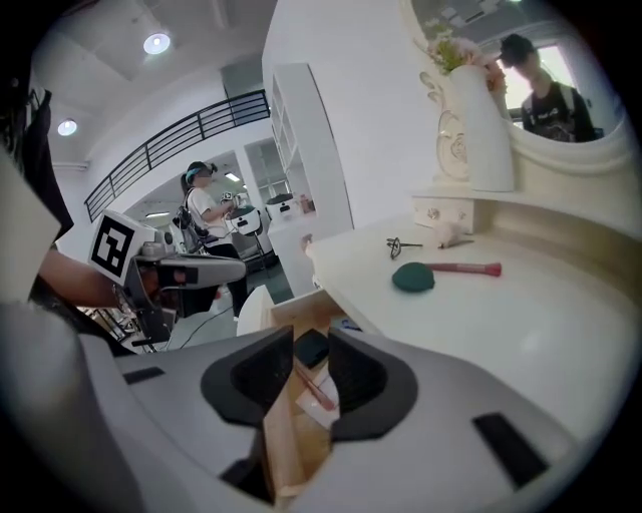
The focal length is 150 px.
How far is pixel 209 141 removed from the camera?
2.102m

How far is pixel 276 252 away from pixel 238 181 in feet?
10.314

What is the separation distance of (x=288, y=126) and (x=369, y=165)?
77.9cm

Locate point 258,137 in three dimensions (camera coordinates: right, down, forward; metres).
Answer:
(-1.045, -2.259, 2.350)

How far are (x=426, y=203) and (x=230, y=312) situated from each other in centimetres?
202.2

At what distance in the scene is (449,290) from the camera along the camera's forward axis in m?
0.145

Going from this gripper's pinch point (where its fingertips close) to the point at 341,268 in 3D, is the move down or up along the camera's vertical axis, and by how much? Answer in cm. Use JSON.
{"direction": "up", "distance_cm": 3.1}

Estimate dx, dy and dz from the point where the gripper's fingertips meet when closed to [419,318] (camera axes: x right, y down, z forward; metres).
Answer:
(0.117, 0.011, 0.025)

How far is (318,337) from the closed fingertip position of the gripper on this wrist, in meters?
0.209

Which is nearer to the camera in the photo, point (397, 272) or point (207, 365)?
point (207, 365)

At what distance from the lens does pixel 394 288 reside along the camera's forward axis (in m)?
0.185

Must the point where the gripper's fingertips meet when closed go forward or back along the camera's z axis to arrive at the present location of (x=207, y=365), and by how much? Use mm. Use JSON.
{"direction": "back", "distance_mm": 58}

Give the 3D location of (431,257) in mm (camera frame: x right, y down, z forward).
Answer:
(199, 1, 216)

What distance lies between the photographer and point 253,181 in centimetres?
264.1

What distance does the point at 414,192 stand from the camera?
337 mm

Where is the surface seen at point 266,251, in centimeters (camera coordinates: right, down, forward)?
(-77.1, -7.1, 241.6)

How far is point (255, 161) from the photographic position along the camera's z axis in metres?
2.706

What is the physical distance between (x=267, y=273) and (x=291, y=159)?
163.8cm

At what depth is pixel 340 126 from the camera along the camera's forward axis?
2.364 ft

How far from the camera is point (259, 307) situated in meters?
0.292

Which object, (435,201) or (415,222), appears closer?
(435,201)

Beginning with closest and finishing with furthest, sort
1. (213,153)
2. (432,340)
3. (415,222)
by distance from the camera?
(432,340), (415,222), (213,153)

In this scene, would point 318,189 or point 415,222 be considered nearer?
point 415,222

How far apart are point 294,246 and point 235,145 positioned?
274.1 centimetres

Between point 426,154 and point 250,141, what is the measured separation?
3.127 meters

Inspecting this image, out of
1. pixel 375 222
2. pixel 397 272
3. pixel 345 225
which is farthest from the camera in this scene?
pixel 345 225

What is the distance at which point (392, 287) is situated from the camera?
0.617ft
